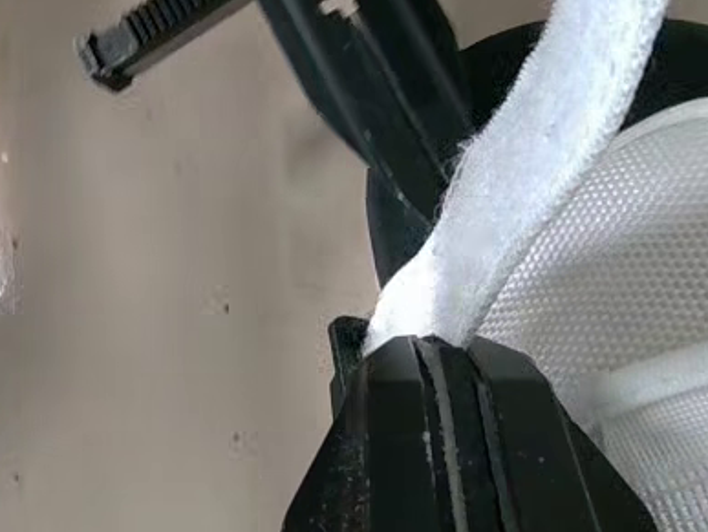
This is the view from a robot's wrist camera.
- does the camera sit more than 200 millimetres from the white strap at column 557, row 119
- no
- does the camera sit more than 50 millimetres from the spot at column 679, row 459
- yes
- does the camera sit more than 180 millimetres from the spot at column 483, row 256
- no
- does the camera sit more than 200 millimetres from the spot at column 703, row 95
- no
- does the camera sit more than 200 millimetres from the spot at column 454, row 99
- no
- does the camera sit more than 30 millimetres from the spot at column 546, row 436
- yes
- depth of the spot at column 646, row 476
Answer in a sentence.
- That's 97 millimetres.
